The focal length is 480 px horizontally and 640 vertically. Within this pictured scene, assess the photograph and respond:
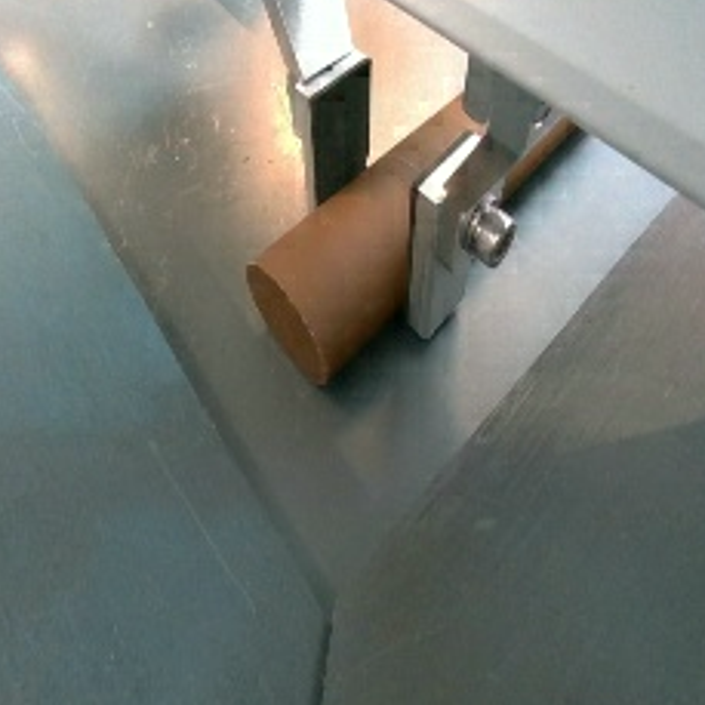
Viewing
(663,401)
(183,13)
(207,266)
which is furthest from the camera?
(183,13)

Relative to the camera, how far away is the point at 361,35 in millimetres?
212

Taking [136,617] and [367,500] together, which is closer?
[136,617]

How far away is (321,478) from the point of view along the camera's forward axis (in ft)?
0.408

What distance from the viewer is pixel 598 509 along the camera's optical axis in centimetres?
8.1

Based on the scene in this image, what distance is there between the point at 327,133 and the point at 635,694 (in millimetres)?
122

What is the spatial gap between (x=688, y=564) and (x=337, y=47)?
0.407 ft

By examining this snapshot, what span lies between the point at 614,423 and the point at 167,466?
91 millimetres

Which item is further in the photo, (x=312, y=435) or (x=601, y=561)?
(x=312, y=435)

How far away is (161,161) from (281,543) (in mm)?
119

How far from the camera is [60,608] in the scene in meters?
0.070

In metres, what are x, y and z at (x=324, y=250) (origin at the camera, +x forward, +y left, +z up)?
(0.131, 0.008, 0.021)

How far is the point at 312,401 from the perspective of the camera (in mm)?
134

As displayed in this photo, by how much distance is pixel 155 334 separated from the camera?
0.415 feet

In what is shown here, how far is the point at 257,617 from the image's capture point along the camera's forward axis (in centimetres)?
9.0

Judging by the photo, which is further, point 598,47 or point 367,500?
point 367,500

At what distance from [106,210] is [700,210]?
0.190 metres

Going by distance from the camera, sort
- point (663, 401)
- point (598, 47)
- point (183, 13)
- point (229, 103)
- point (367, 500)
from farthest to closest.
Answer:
1. point (183, 13)
2. point (229, 103)
3. point (367, 500)
4. point (663, 401)
5. point (598, 47)

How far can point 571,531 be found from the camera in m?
0.080

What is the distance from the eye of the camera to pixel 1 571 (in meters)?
0.068

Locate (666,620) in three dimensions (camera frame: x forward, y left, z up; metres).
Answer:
(0.061, -0.040, -0.026)

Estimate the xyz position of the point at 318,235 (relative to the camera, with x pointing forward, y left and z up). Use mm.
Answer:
(133, 9, 24)

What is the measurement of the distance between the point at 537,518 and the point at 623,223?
0.117 m
